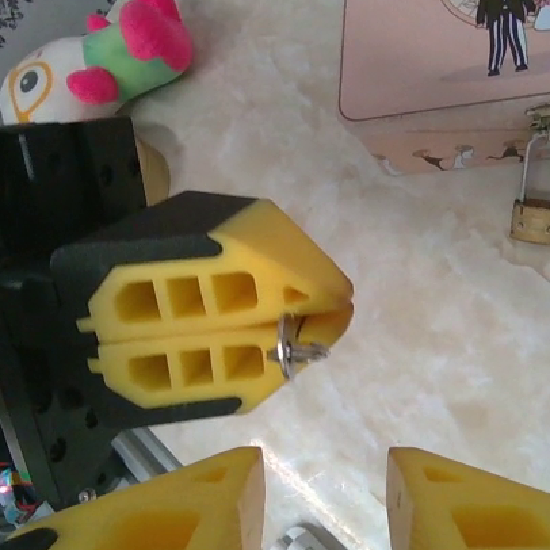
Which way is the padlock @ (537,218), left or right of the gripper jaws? right
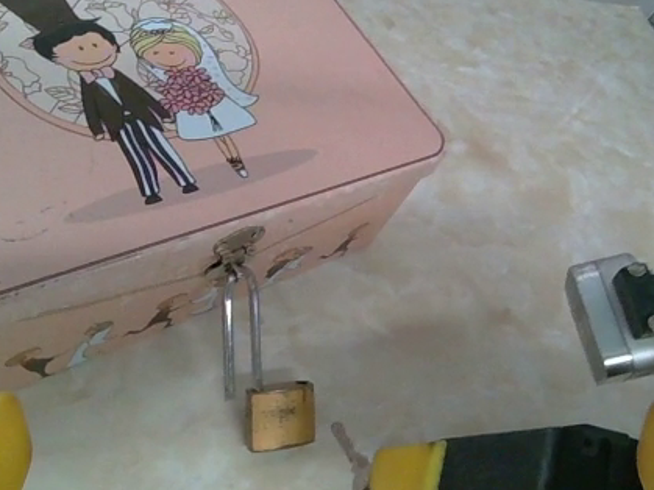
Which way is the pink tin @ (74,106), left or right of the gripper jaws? left
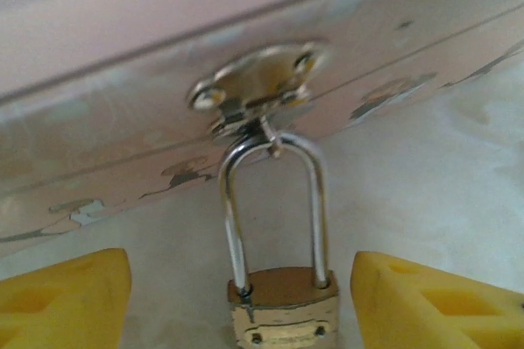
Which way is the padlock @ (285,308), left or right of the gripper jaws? right
